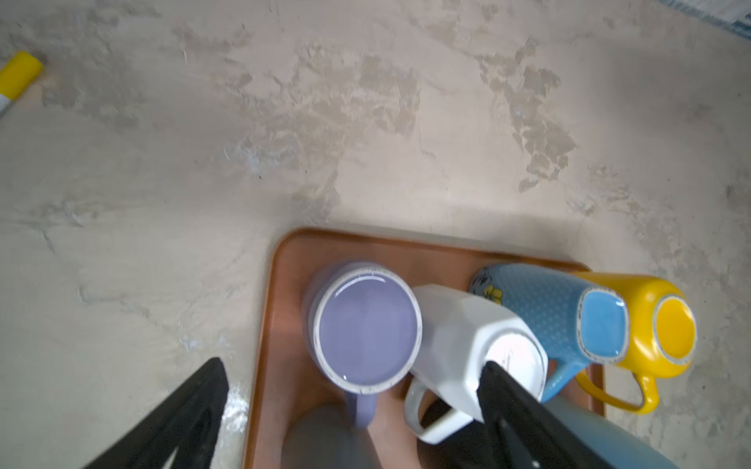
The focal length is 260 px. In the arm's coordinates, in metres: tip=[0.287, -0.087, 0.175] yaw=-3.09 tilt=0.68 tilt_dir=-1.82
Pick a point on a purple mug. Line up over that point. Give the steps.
Purple mug: at (361, 310)
Going straight down, the gripper lands at: (330, 334)
Gap right in the picture ≈ 0.020 m
Gap up in the picture ≈ 0.014 m
Picture right, in the arm's axes = (cos(yaw), sin(yaw)) = (cos(-3.09), sin(-3.09)) = (-0.999, -0.052)
Picture up, in the arm's axes = (-sin(yaw), cos(yaw)) = (0.052, -0.999)
Move = gap right × picture right + gap up × picture up = 0.020 × (-0.999, -0.052) + 0.014 × (0.052, -0.999) = (-0.019, -0.015) m
New position = tip + move = (0.287, -0.087) + (-0.019, -0.015) = (0.268, -0.102) m
Length of the move = √((-0.019)² + (-0.015)²) = 0.024 m
Lined up before the move (within 0.02 m)? 0.024 ≥ 0.02, so no
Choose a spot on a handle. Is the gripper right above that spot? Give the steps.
Handle: at (650, 398)
Going straight down, the gripper lands at: (330, 334)
Gap right in the picture ≈ 0.276 m
Gap up in the picture ≈ -0.063 m
Picture right, in the arm's axes = (cos(yaw), sin(yaw)) = (cos(-3.09), sin(-3.09)) = (-0.999, -0.052)
Picture up, in the arm's axes = (-sin(yaw), cos(yaw)) = (0.052, -0.999)
Move = gap right × picture right + gap up × picture up = 0.276 × (-0.999, -0.052) + (-0.063) × (0.052, -0.999) = (-0.279, 0.049) m
New position = tip + move = (0.287, -0.087) + (-0.279, 0.049) = (0.008, -0.038) m
Length of the move = √((-0.279)² + 0.049²) = 0.283 m
Lined up (within 0.02 m)? 0.283 ≥ 0.02, so no
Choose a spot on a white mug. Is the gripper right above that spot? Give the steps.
White mug: at (473, 331)
Going straight down, the gripper lands at: (330, 334)
Gap right in the picture ≈ 0.088 m
Gap up in the picture ≈ 0.001 m
Picture right, in the arm's axes = (cos(yaw), sin(yaw)) = (cos(-3.09), sin(-3.09)) = (-0.999, -0.052)
Picture up, in the arm's axes = (-sin(yaw), cos(yaw)) = (0.052, -0.999)
Move = gap right × picture right + gap up × picture up = 0.088 × (-0.999, -0.052) + 0.001 × (0.052, -0.999) = (-0.088, -0.006) m
New position = tip + move = (0.287, -0.087) + (-0.088, -0.006) = (0.199, -0.093) m
Length of the move = √((-0.088)² + (-0.006)²) = 0.088 m
Lined up (within 0.02 m)? 0.088 ≥ 0.02, so no
